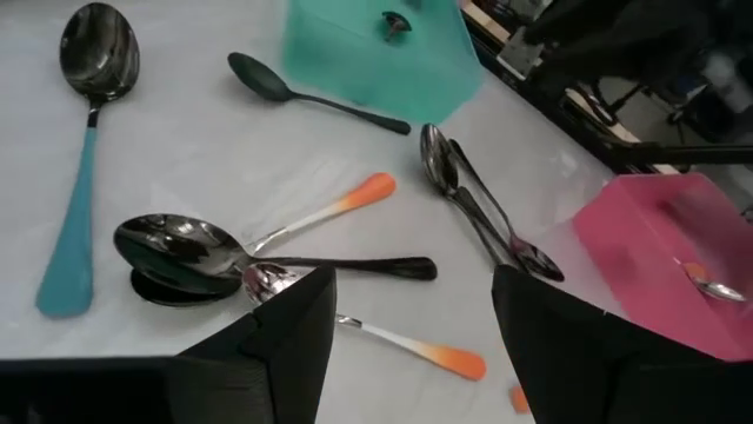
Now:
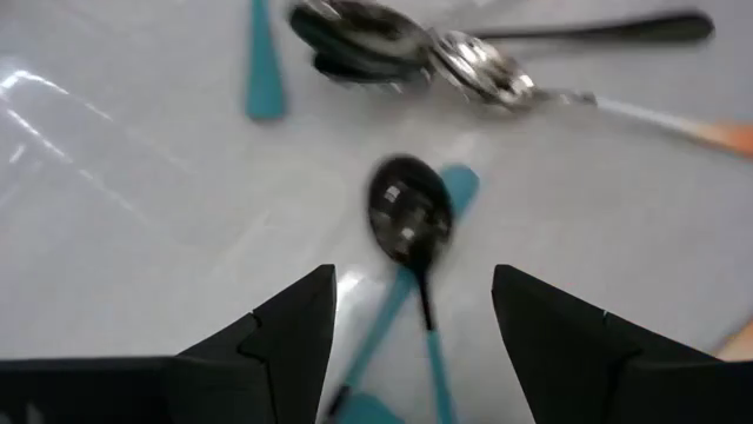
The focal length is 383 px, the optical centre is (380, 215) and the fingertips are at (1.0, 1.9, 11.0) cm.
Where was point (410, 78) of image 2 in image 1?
[221, 295]
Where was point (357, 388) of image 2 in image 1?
out of view
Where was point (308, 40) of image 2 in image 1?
[129, 258]
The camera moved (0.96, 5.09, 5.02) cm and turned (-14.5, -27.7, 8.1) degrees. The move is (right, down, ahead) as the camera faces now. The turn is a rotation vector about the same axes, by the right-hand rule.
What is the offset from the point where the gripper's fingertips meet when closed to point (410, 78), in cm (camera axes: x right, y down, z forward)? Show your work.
In image 1: (221, 295)
Lens distortion: small
With the camera's turn undone = (221, 295) rotated by (14.5, 27.7, -8.1) degrees = (421, 200)
Shift in y = 200 - 78 = 122 px
Pixels from centre = 200 - 215 = -15 px
Depth = (focal length * move down - pixels from centre * move ahead) / shift = (383 * 5.09 - (-15) * 5.02) / 122 = (1949.47 - (-75.3)) / 122 = 2024.77 / 122 = 16.6 cm
Right of the camera = (x - centre x) * depth / focal length = (410 - 380) * 16.6 / 383 = 1.3 cm
Down from the camera = (y - centre y) * depth / focal length = (78 - 215) * 16.6 / 383 = -5.9 cm
Offset = (right, down, depth) - fingertips = (1.3, -5.9, 16.6) - (1.0, 1.9, 11.0) = (0.3, -7.8, 5.6) cm
Between the fingers? no
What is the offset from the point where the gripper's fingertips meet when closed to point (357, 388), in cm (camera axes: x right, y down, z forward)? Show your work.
In image 1: out of view, so can't triangulate
Estimated depth ≈ 12.7 cm
Right of the camera = (x - centre x) * depth / focal length = (357 - 380) * 12.7 / 383 = -0.8 cm
Down from the camera = (y - centre y) * depth / focal length = (388 - 215) * 12.7 / 383 = 5.7 cm
Offset = (right, down, depth) - fingertips = (-0.8, 5.7, 12.7) - (1.0, 1.9, 11.0) = (-1.8, 3.8, 1.7) cm
Between the fingers? no
